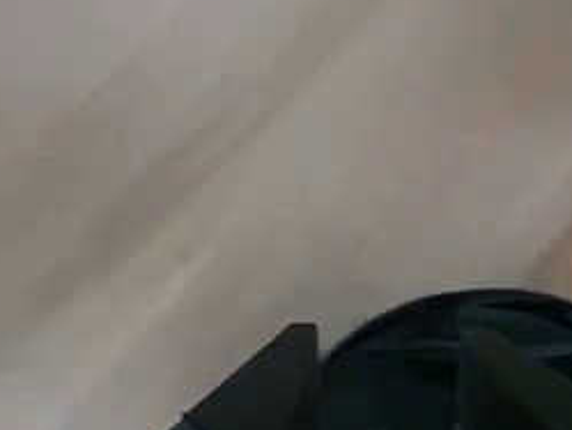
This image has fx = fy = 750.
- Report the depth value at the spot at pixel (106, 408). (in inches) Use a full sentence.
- Relative to the camera, the spot at pixel (106, 408) sits at a depth of 5.2 inches.
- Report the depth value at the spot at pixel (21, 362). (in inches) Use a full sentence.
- Relative to the camera, the spot at pixel (21, 362) sits at a depth of 4.8 inches.
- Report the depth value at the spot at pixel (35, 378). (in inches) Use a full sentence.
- Relative to the camera, the spot at pixel (35, 378) sits at a depth of 4.9 inches.
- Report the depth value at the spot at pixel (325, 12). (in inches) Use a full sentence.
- Relative to the camera, the spot at pixel (325, 12) sits at a depth of 5.3 inches.
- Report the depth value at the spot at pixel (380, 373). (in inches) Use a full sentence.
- Relative to the camera, the spot at pixel (380, 373) sits at a depth of 5.5 inches.
